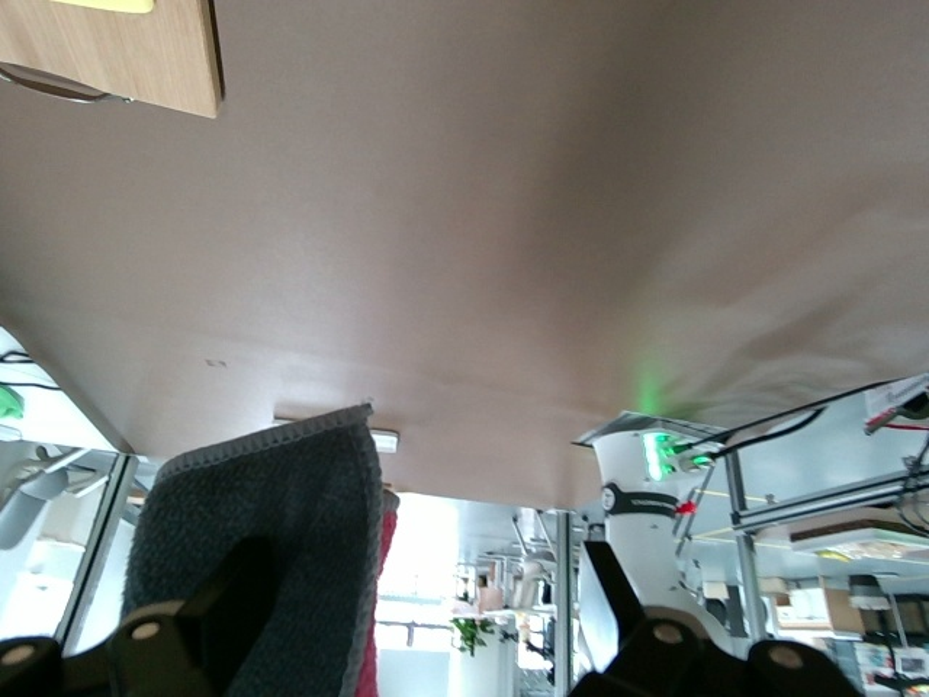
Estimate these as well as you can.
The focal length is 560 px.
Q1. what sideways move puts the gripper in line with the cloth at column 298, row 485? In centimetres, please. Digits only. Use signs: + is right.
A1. -3.4

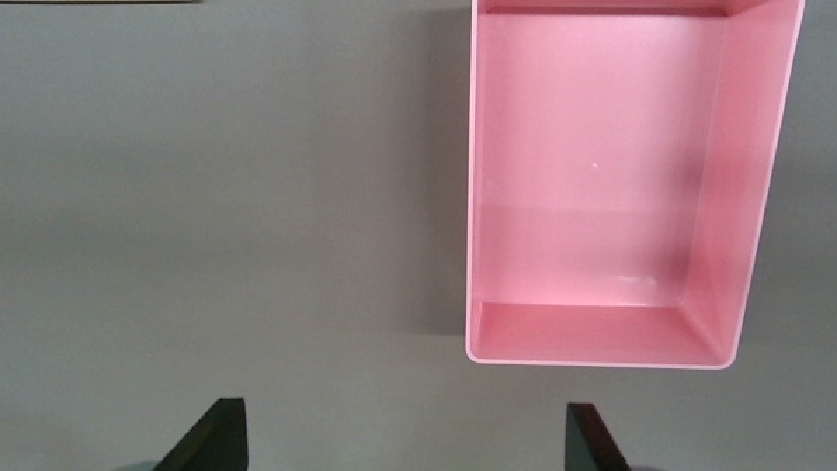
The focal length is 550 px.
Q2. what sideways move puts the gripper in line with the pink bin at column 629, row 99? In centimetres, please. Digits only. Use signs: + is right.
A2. 18.6

